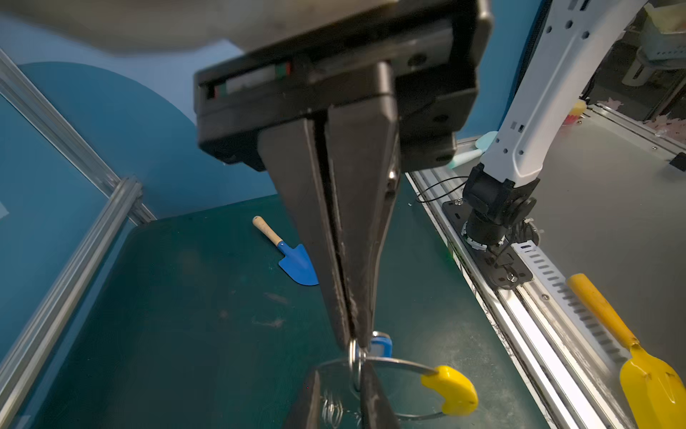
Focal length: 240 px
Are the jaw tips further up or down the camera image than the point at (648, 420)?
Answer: Up.
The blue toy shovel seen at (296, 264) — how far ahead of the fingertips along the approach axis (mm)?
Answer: 336 millimeters.
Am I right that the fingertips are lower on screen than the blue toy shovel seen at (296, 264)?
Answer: Yes.
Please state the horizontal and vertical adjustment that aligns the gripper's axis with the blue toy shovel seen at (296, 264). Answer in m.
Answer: Left by 0.074 meters, then down by 0.164 meters.
